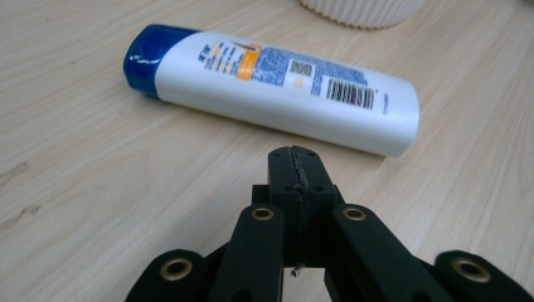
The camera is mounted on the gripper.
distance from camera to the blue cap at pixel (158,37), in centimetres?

16 centimetres

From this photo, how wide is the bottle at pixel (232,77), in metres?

0.05 metres

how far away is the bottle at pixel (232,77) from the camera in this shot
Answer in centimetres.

15 centimetres

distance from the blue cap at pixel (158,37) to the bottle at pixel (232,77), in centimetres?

5 centimetres

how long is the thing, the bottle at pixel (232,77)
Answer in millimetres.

168 millimetres

